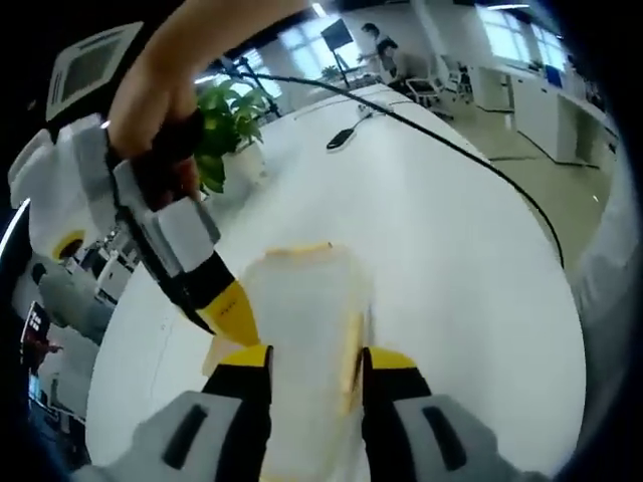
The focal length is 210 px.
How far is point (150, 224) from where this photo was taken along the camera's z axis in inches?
2.85

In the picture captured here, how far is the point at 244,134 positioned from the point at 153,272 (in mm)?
429

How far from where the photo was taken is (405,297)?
7.23 inches

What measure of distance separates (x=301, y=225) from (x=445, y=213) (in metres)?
0.21

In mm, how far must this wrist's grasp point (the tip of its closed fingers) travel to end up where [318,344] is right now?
76

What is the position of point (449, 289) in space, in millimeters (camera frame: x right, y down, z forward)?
(122, 38, 167)

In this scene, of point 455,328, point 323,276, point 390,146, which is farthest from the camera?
point 390,146

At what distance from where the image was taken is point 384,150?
38.6cm

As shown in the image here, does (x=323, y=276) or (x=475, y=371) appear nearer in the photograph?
(x=475, y=371)

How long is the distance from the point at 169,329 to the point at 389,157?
52.2 centimetres

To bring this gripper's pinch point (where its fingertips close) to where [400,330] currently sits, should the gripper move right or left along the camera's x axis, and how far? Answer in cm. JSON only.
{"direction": "right", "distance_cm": 7.4}

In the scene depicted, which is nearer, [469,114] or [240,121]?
[240,121]

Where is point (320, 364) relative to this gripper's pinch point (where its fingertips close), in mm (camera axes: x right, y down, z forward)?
(5, 55, 50)

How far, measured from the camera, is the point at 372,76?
199.6cm

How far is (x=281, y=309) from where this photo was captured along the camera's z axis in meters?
0.23

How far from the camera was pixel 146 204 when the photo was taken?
2.93 inches

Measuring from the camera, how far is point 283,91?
3501mm

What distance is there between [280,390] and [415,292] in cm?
15.9

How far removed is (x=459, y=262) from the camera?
178 millimetres

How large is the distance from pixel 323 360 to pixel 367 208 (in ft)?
0.67

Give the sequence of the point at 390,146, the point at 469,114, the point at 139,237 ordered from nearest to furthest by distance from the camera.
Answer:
the point at 139,237 < the point at 390,146 < the point at 469,114

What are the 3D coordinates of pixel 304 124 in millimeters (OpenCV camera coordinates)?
(-60, -578, 858)

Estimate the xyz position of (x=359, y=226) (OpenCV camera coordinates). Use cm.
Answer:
(5.3, -2.9, 27.1)

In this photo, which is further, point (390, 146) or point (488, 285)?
point (390, 146)

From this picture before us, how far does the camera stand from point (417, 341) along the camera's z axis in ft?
0.50

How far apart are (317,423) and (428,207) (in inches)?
10.54

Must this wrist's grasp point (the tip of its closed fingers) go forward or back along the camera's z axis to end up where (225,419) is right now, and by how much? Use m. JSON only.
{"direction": "back", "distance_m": 0.082}
